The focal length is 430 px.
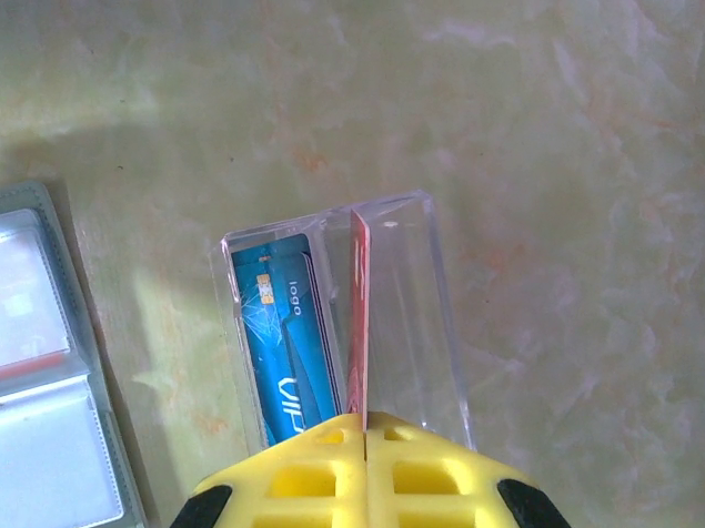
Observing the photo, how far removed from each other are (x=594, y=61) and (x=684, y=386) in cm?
15.3

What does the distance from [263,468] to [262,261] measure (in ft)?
0.303

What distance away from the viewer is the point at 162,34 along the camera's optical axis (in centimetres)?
18.5

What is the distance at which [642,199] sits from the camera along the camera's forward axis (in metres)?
0.192

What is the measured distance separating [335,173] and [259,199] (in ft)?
0.114

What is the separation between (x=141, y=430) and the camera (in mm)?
187

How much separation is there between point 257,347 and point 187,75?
0.121 metres

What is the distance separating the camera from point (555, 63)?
19.0 cm

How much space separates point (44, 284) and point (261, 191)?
0.095 metres

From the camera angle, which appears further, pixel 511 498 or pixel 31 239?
pixel 31 239

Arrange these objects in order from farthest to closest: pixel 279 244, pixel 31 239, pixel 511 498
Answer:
pixel 31 239
pixel 279 244
pixel 511 498

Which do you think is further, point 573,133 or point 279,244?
point 573,133

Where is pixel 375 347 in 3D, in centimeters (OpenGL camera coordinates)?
(1.0, -3.6, -18.7)

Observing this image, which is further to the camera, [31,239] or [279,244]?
[31,239]

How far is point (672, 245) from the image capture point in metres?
0.193

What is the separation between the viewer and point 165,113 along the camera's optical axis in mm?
185

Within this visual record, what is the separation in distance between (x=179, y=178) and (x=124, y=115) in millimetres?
35

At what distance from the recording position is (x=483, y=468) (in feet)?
0.216

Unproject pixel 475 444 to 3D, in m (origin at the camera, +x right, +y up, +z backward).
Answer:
(0.055, -0.080, -0.191)

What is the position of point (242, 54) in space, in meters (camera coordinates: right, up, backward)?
(-0.047, 0.090, -0.186)

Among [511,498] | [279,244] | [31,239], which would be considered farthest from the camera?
[31,239]

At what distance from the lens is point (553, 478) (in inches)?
7.57

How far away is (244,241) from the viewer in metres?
0.157
